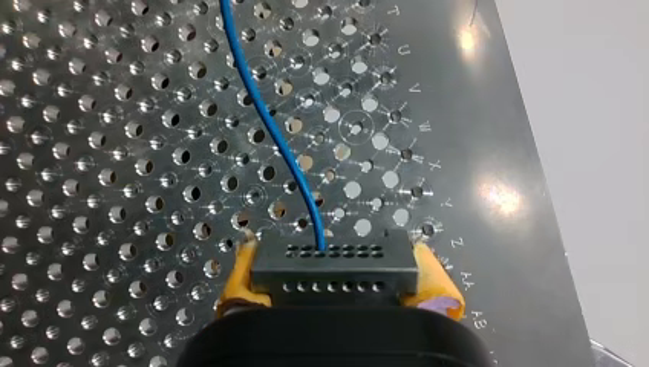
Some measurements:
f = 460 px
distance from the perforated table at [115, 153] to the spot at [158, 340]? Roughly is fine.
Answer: 99 millimeters
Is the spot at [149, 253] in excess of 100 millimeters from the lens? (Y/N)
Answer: Y
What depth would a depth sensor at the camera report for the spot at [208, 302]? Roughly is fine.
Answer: 235 millimeters
